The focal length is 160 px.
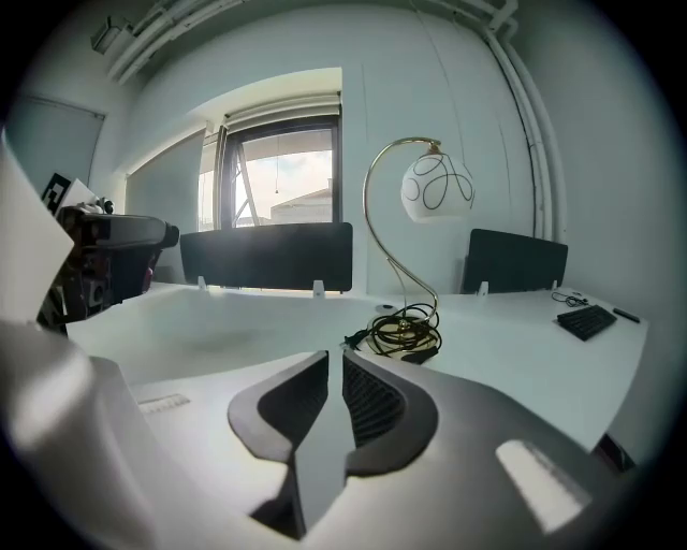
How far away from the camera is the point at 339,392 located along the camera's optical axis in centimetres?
19.7

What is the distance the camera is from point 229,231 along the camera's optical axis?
525 millimetres

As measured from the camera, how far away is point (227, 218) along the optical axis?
0.83 meters

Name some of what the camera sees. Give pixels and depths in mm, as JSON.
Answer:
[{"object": "lamp", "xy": [437, 188], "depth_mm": 204}]

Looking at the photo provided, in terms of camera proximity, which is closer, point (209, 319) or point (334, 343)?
point (334, 343)

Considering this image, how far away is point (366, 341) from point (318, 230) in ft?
1.20

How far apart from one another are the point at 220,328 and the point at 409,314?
493 millimetres

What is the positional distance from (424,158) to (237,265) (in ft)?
2.13

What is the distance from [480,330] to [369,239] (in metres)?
0.45

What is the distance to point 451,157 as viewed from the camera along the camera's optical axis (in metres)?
0.20

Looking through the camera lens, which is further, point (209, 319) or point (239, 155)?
point (239, 155)

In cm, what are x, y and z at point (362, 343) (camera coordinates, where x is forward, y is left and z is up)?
(29.0, -3.7, -13.0)

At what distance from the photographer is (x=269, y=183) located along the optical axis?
811mm

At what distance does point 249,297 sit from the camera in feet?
1.73

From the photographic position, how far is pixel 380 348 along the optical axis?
0.856 ft

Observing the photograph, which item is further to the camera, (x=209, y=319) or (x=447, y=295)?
(x=447, y=295)

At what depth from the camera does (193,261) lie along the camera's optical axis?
0.56m

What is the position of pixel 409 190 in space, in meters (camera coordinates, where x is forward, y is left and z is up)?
(0.242, -0.111, 0.139)
